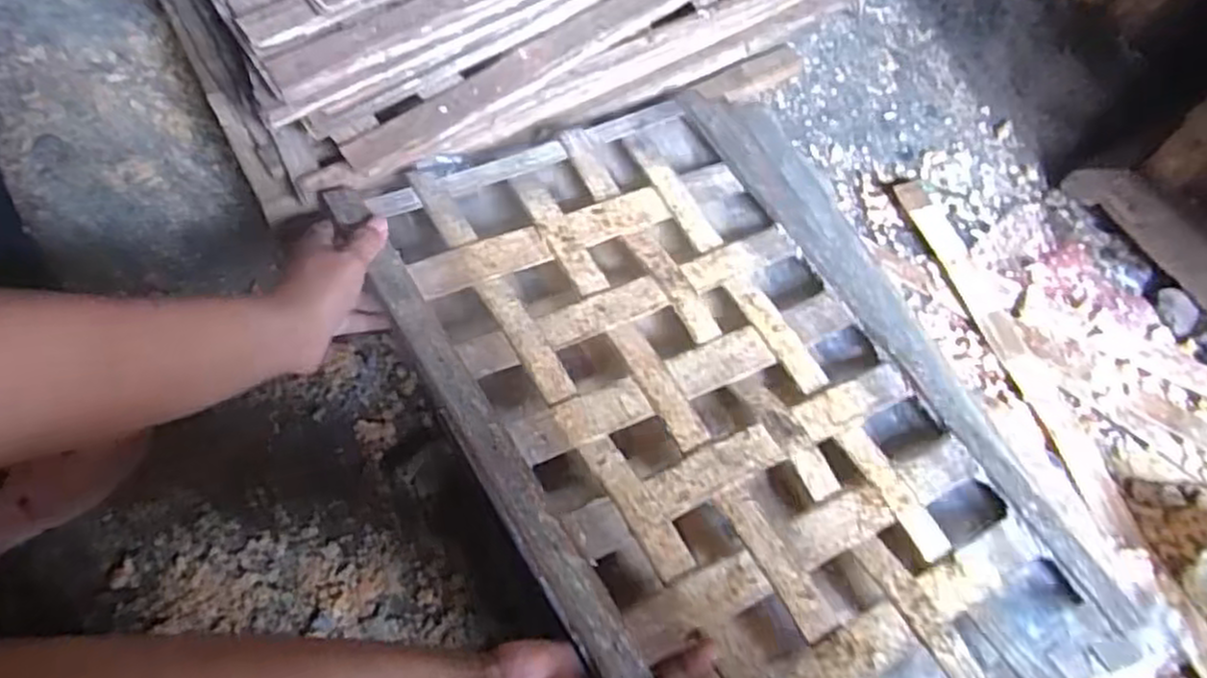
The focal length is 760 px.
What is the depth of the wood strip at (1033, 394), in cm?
68.3
